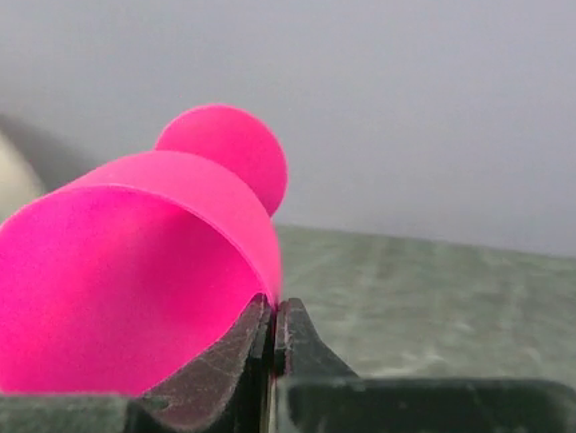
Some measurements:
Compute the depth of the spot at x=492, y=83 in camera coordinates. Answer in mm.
569
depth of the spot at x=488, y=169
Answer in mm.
671
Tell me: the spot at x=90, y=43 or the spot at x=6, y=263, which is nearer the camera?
spot at x=6, y=263
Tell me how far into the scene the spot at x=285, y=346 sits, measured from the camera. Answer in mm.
102
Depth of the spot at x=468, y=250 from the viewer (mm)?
801
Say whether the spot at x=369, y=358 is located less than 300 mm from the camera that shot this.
no
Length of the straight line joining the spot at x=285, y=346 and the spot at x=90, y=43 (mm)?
603
